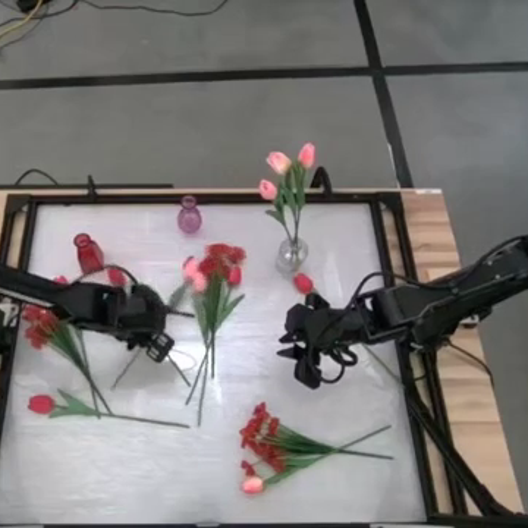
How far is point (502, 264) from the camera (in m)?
0.686
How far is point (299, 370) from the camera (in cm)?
81.0
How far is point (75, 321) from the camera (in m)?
0.782
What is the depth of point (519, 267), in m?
0.672
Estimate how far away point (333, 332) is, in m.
0.727
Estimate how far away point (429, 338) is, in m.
0.889
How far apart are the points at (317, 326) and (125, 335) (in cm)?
35.7
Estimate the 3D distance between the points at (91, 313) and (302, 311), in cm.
36.6
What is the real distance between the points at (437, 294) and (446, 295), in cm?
1.2
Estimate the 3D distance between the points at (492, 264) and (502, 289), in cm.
11.7
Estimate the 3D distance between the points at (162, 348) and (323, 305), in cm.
32.1
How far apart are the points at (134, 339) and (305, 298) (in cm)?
34.5
